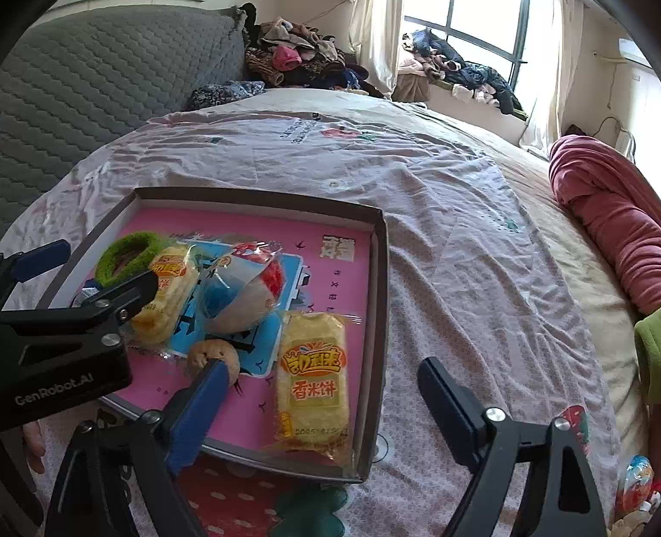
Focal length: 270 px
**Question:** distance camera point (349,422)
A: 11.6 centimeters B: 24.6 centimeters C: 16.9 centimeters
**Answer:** A

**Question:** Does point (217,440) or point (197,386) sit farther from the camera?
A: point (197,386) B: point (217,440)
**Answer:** B

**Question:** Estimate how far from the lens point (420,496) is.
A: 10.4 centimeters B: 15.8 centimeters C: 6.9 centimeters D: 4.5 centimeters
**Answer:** A

